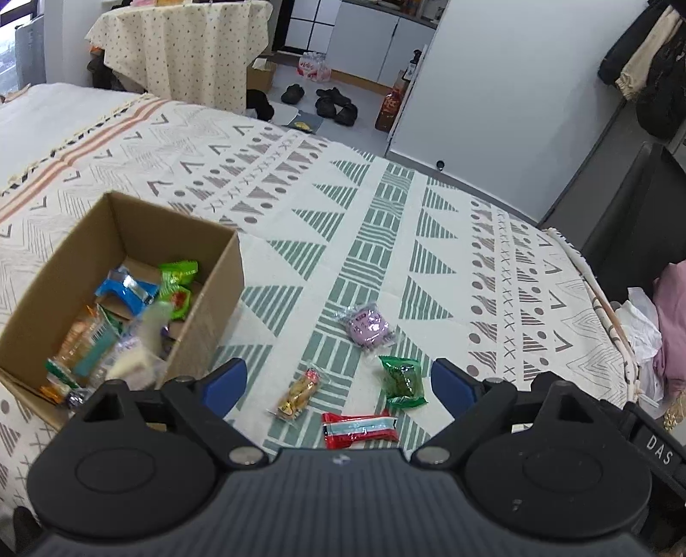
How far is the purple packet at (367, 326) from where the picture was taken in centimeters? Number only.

31.3

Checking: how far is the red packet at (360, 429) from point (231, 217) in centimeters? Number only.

29.6

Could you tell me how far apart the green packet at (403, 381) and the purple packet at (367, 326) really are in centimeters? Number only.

6.9

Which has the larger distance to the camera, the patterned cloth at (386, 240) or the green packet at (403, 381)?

patterned cloth

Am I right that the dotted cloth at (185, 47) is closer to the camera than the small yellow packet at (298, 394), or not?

no

